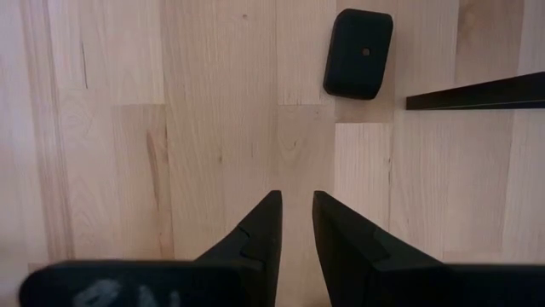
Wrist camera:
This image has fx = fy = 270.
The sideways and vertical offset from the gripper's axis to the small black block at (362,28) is 5.5 centimetres to the right and 7.1 centimetres up.
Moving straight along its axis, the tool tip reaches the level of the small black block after 12.0 centimetres.
